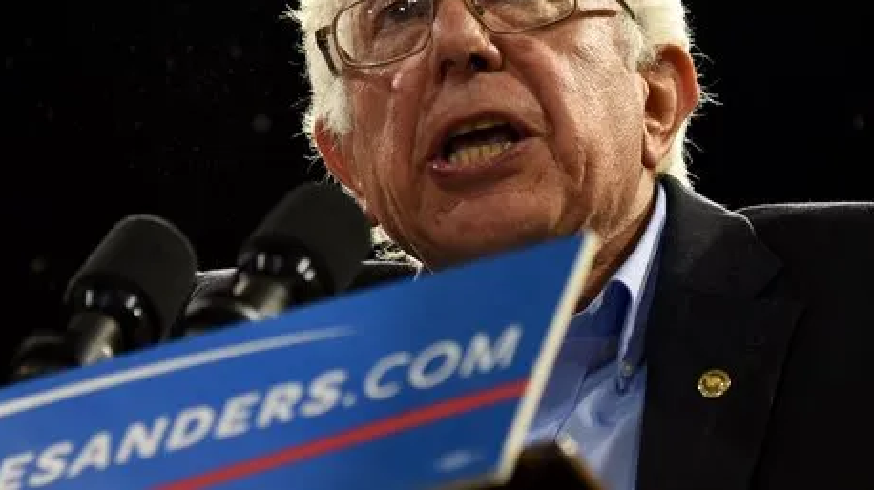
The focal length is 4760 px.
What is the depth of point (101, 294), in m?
1.769
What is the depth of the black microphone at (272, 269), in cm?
178.6
